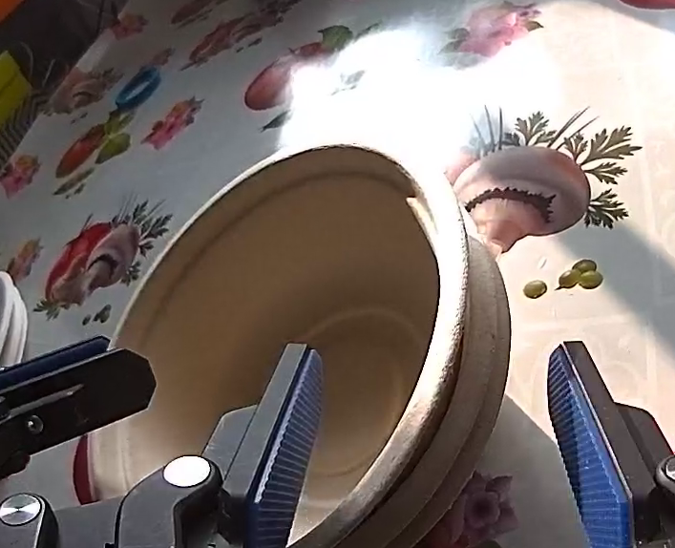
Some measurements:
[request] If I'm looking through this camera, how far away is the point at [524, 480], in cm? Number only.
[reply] 15.0
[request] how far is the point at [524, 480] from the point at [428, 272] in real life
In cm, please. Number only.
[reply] 6.5
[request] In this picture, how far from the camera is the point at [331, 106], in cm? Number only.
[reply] 32.1
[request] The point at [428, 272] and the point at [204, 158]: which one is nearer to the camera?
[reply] point at [428, 272]
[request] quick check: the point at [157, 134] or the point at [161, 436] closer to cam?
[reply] point at [161, 436]
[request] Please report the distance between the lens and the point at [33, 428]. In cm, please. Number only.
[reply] 14.1
